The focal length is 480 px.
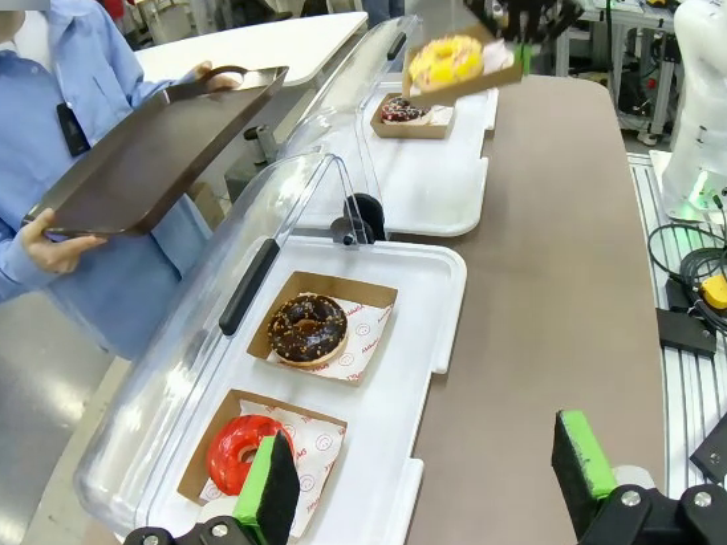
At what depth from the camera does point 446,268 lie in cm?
59.1

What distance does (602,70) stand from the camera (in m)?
2.55

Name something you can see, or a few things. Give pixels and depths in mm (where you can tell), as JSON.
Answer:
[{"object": "dark serving tray", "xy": [157, 154]}, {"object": "person", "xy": [29, 101], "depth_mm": 524}]

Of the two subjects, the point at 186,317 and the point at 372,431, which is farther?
the point at 372,431

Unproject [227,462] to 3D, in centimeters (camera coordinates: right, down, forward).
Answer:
(-13.4, 18.4, 43.3)

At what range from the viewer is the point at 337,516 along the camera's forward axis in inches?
16.31

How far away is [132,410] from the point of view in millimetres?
332

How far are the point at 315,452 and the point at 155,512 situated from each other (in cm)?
18.0

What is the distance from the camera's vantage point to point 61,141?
57.0 centimetres

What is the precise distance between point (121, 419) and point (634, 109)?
2.79m

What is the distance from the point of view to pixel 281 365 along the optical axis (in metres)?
0.52

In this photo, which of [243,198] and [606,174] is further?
[606,174]

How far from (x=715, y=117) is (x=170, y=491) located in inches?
39.71

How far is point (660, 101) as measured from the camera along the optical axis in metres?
2.07

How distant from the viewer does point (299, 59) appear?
4.387ft

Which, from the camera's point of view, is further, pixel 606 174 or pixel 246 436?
pixel 606 174

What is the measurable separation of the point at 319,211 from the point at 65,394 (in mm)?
1633

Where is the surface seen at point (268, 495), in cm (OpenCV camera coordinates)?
(-2.4, 5.4, 10.8)
